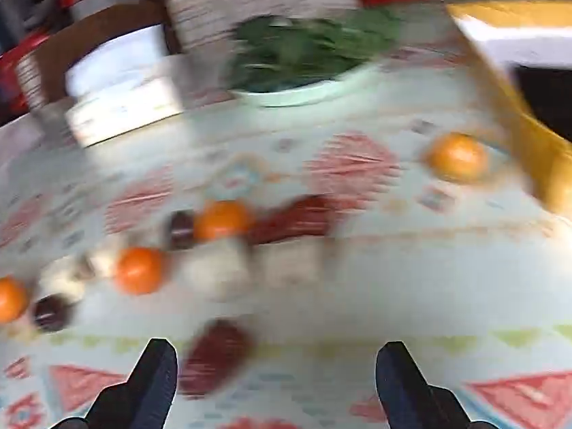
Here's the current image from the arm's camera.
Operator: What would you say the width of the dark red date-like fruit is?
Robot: Roughly 2.4 cm.
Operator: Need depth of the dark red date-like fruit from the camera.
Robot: Roughly 18.9 cm.
